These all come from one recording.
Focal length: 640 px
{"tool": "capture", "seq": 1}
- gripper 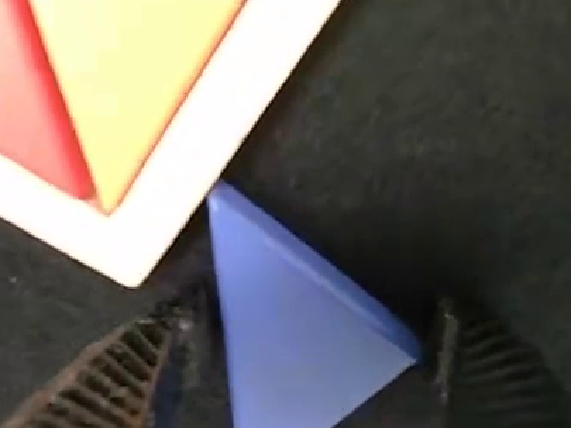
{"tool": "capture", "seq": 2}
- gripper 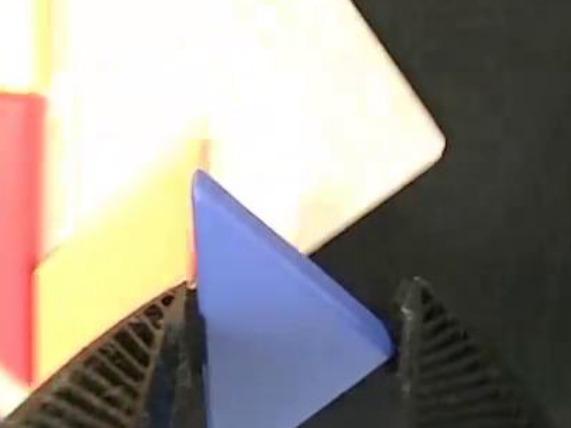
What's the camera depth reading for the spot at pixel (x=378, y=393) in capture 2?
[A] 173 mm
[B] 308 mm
[A] 173 mm
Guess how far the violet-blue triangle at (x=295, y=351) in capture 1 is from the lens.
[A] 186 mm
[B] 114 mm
[B] 114 mm
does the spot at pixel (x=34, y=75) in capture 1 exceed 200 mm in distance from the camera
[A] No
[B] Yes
[A] No
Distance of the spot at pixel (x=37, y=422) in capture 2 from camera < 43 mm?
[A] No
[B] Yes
[A] No
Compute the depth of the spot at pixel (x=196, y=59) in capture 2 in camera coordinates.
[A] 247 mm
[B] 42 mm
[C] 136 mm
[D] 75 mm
[C] 136 mm
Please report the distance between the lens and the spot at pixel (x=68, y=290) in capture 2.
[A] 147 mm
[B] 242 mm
[A] 147 mm
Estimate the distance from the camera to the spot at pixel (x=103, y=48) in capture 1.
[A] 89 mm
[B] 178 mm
[A] 89 mm
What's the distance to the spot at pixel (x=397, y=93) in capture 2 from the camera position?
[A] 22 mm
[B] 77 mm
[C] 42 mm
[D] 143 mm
[D] 143 mm
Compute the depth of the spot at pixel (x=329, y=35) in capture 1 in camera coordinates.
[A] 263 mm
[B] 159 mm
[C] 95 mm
[C] 95 mm
